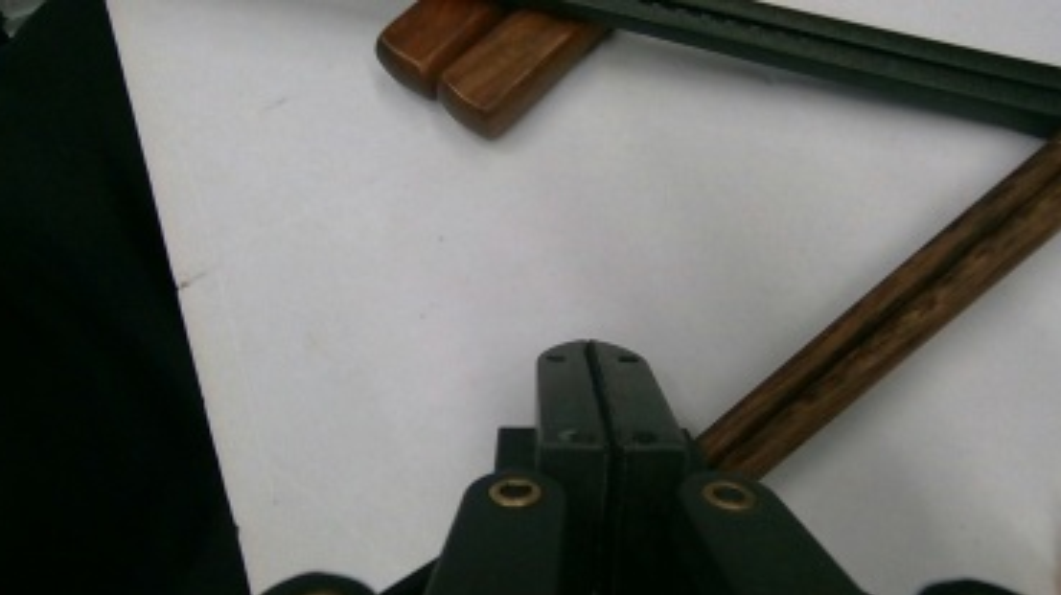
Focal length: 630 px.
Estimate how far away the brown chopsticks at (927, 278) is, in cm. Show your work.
Physical span ~ 1.2 cm
Endpoints: (911, 259), (956, 312)
Span in the image = sqrt((956 - 911)**2 + (312 - 259)**2) = 70 px
Depth = focal length * physical span / span in the image = 630 * 1.2 / 70 = 10.8 cm
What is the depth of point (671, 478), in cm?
7.2
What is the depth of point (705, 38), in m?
0.12
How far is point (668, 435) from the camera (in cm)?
7.3
